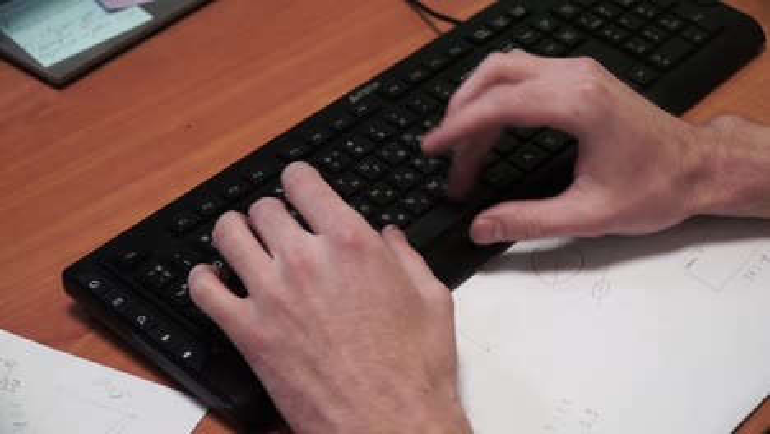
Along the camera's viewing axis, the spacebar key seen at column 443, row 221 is 1.024m out.
